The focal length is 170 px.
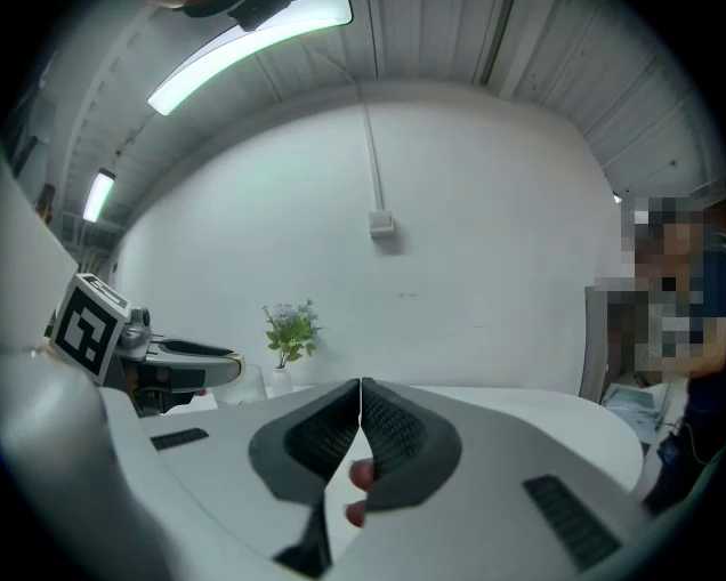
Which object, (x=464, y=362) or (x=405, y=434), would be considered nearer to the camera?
(x=405, y=434)

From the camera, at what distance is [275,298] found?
636mm

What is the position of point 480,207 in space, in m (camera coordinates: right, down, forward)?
(0.444, -0.318, 0.546)

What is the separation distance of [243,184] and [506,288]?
4.198ft

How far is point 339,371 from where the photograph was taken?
0.579 m

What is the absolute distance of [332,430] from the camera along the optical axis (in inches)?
3.06

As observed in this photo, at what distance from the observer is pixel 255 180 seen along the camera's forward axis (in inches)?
27.84

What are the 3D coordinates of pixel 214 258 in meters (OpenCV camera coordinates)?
(-0.752, -0.163, 0.709)

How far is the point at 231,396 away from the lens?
137mm

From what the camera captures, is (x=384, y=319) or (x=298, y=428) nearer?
(x=298, y=428)

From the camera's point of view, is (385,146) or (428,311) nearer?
(428,311)

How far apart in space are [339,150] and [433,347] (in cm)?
89.5

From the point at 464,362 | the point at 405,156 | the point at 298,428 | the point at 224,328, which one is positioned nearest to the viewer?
the point at 298,428

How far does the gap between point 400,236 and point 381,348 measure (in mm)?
392

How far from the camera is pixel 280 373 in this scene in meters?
0.428

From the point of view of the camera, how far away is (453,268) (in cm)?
54.9

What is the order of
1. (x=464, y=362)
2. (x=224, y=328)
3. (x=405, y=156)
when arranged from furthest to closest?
(x=224, y=328) → (x=405, y=156) → (x=464, y=362)

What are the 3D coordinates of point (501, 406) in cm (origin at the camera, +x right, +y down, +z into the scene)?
(35.3, 29.7, 31.7)

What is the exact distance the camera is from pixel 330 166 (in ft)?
2.118

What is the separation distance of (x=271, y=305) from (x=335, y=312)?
0.270m

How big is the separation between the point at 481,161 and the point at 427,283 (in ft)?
1.990

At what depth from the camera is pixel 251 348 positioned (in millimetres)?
639

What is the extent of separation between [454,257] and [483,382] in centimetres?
46.2
